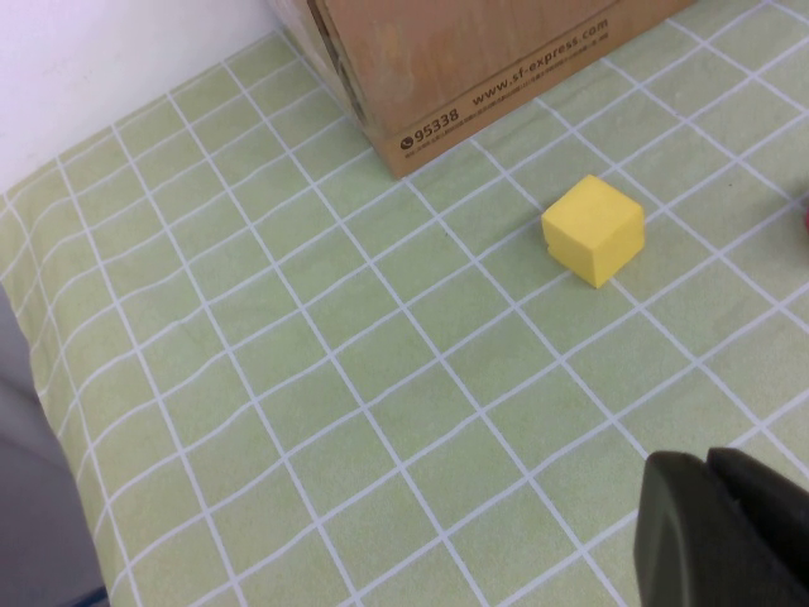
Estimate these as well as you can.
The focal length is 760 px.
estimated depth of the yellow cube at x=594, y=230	0.379 m
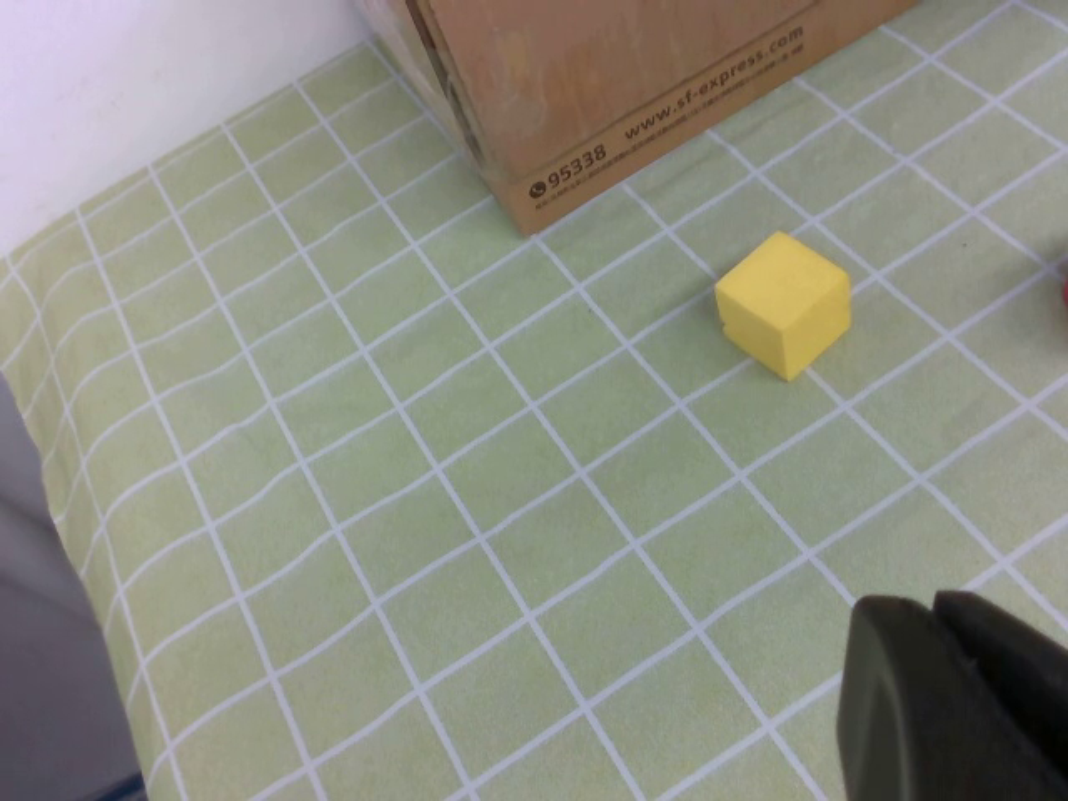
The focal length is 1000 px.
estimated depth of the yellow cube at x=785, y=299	0.380 m
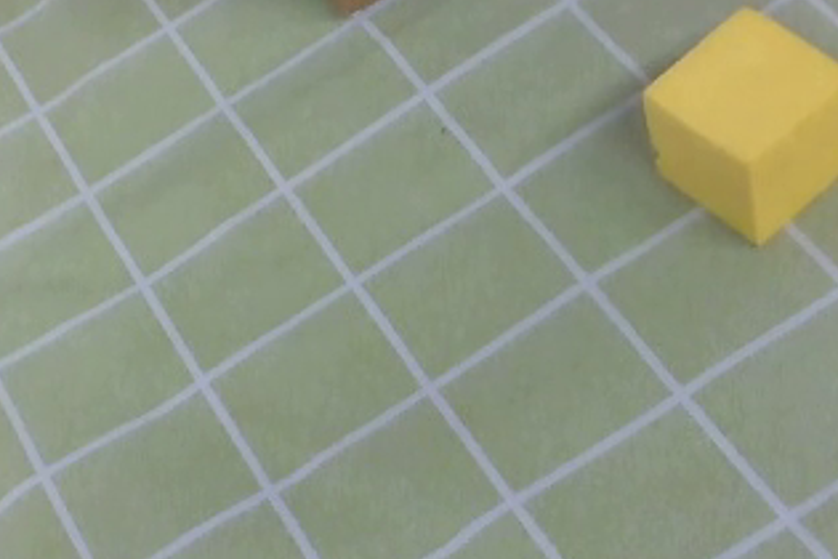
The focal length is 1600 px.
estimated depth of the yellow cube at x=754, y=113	0.383 m
